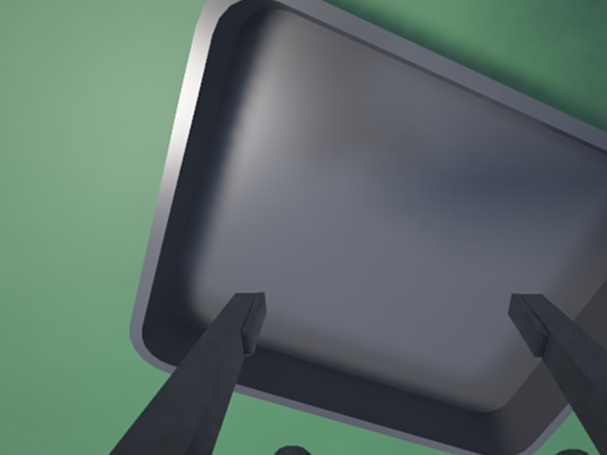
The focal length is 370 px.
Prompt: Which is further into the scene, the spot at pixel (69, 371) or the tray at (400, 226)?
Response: The spot at pixel (69, 371).

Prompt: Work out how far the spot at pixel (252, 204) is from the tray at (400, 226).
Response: 2.8 inches.

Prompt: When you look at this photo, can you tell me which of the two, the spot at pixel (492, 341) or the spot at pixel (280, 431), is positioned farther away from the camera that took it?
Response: The spot at pixel (280, 431).

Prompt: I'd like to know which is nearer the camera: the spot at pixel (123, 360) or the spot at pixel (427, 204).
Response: The spot at pixel (427, 204).

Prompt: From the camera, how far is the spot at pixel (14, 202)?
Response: 7.7 inches.

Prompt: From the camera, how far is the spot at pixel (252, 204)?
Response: 7.1 inches.

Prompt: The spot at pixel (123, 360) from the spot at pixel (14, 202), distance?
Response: 4.1 inches.

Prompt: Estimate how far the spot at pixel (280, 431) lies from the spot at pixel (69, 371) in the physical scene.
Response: 5.2 inches.

